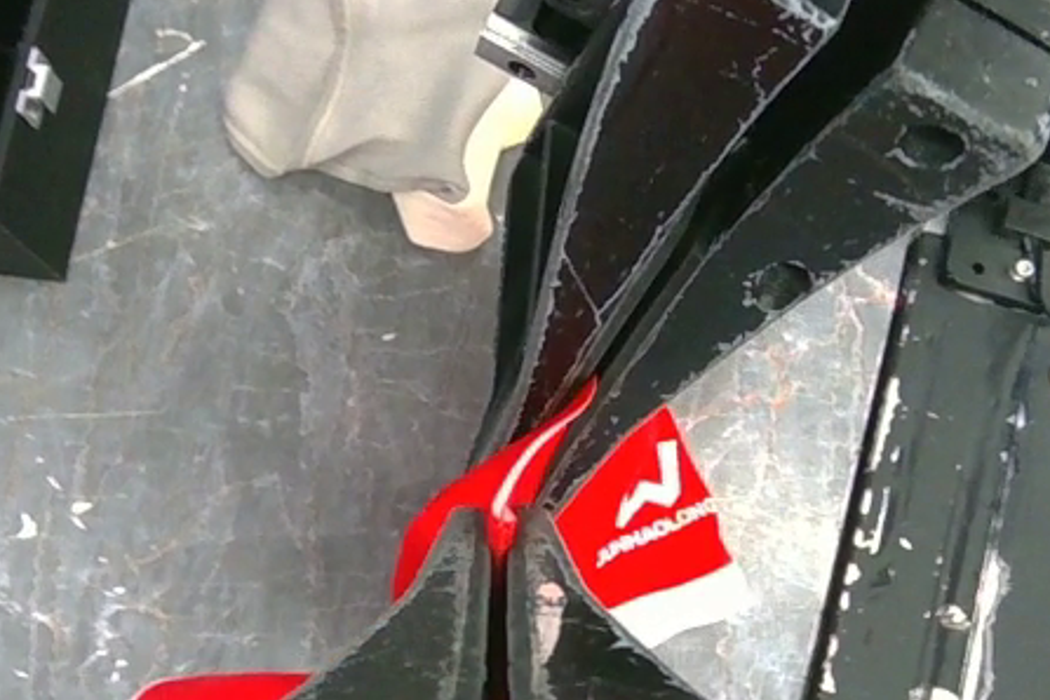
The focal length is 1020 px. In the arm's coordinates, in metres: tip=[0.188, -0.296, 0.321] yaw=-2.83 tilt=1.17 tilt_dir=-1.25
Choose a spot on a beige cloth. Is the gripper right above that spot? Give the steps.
Beige cloth: at (362, 90)
Where the gripper would land: (521, 633)
Offset right in the image ≈ -0.069 m
Offset up in the image ≈ 0.238 m
Image right, in the arm's axes = (cos(yaw), sin(yaw)) = (cos(-2.83), sin(-2.83)) = (-0.952, -0.307)
Image up, in the arm's axes = (-sin(yaw), cos(yaw)) = (0.307, -0.952)
Move = offset right · image right + offset up · image up = -0.069 · (-0.952, -0.307) + 0.238 · (0.307, -0.952) = (0.139, -0.205) m
Target = tip + move = (0.188, -0.296) + (0.139, -0.205) = (0.327, -0.501) m
Length of the move = √(0.139² + (-0.205)²) = 0.248 m
Lined up (within 0.02 m)? 0.248 ≥ 0.02, so no
